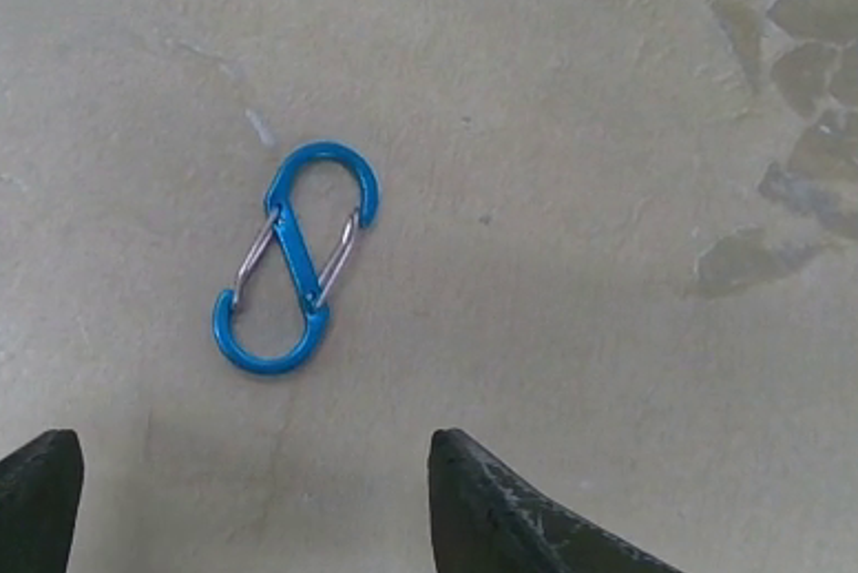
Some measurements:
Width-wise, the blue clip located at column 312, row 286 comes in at 0.019 meters.
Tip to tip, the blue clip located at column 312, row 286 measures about 0.052 meters.
